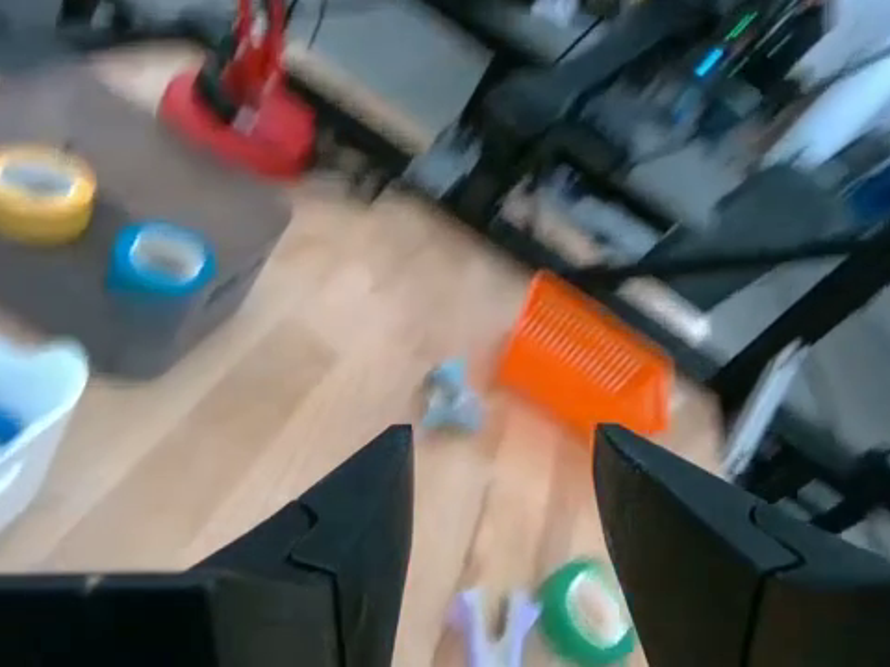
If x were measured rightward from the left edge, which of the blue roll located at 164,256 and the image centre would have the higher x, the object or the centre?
the centre

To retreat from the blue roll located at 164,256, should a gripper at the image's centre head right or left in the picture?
right

